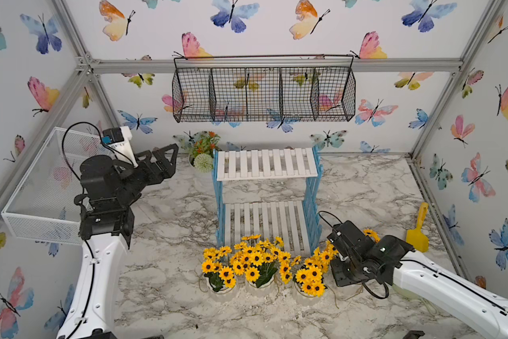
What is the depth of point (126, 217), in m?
0.565
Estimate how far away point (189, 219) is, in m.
1.041
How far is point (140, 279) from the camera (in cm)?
90.7
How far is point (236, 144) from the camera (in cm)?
124.4
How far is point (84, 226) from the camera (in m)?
0.539
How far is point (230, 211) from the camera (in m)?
1.038
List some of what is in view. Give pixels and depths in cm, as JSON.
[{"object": "blue white slatted shelf", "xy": [274, 194], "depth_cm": 111.4}, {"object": "red green flower pot", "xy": [200, 159], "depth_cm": 99.3}]
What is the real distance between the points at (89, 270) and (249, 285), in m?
0.454
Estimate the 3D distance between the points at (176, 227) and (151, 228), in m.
0.085
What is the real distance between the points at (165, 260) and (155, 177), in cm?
39.3
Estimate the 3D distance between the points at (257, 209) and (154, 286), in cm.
40.4
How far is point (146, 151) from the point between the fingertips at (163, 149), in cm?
4.7
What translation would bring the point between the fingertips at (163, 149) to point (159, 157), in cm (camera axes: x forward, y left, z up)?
-9.1, -2.2, -2.9
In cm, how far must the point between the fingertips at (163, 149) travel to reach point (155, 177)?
10.9
